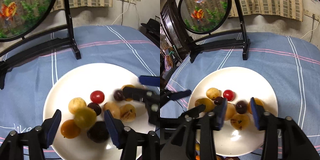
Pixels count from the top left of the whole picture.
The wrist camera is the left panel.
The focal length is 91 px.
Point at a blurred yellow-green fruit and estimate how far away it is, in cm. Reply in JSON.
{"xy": [84, 118], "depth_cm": 13.5}
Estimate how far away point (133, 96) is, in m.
0.113
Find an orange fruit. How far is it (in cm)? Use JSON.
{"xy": [69, 129], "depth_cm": 15.1}
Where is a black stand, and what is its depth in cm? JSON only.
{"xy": [35, 48], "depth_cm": 28.5}
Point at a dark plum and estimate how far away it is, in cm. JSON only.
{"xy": [98, 134], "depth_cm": 15.0}
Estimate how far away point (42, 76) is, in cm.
26.9
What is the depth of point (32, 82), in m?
0.258
